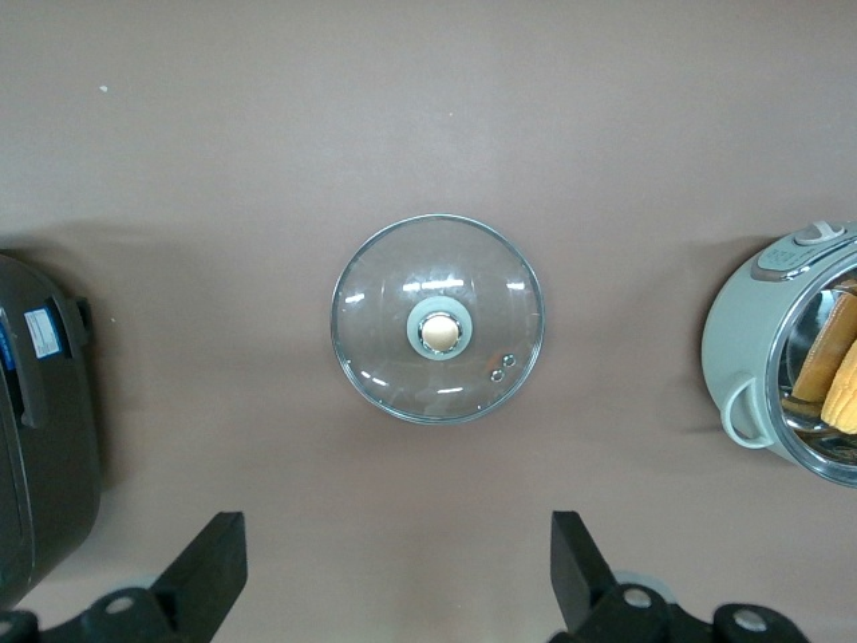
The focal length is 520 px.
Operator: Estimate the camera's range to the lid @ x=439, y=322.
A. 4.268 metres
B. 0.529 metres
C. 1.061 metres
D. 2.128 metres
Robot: B.
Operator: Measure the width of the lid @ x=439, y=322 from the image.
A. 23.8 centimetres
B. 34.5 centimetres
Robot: A.
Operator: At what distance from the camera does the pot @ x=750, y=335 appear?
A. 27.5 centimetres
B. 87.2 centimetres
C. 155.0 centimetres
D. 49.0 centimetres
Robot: D.
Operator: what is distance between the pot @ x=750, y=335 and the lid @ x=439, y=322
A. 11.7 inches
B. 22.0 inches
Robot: A.
